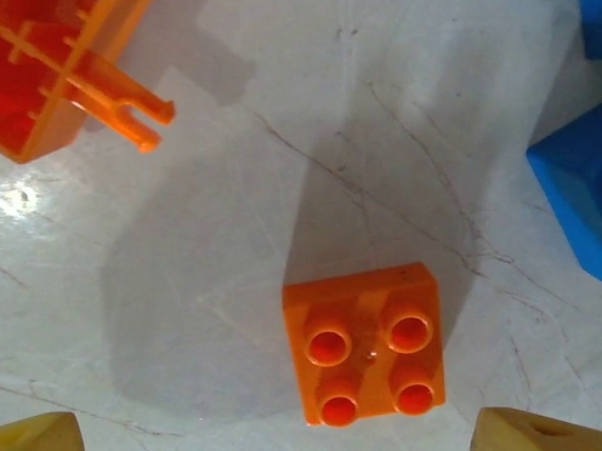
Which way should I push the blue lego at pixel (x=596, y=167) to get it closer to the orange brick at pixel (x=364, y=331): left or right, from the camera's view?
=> left
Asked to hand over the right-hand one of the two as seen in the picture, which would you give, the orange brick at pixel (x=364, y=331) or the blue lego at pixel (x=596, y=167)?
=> the blue lego
